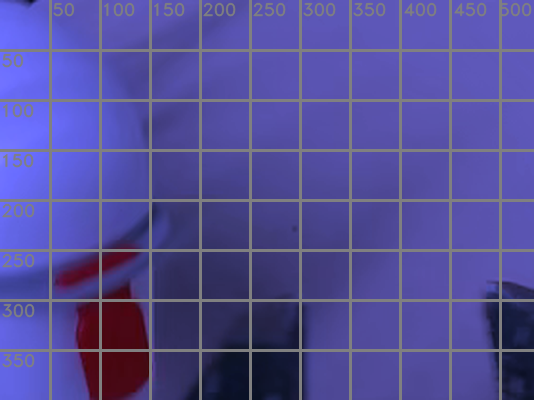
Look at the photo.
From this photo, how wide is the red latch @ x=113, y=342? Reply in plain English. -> It measures about 1.4 cm.
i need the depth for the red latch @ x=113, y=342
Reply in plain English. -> Its depth is about 14.2 cm.
